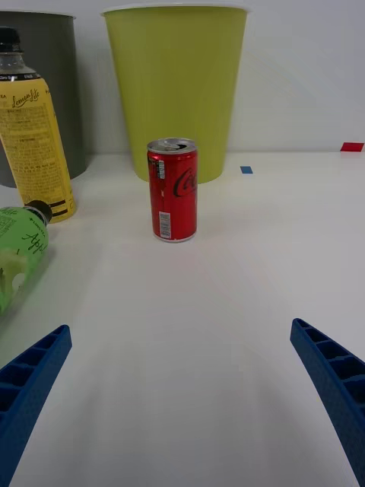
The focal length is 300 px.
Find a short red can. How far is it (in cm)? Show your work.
Position in the image: (173, 191)
Edge pixels: (172, 138), (172, 240)
Apparent span = 240 - 138 = 102 px
Actual span: about 11.1 cm
Distance from the camera = focal length * actual span / apparent span = 300 * 11.1 / 102 = 32.6 cm
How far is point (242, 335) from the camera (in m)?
0.236
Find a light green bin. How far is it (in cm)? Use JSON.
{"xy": [178, 84], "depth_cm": 38.6}
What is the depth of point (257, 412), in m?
0.186
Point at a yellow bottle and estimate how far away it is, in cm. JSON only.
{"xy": [35, 137], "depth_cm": 32.6}
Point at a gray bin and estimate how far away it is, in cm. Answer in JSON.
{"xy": [64, 75], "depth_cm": 43.1}
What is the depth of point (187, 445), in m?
0.171
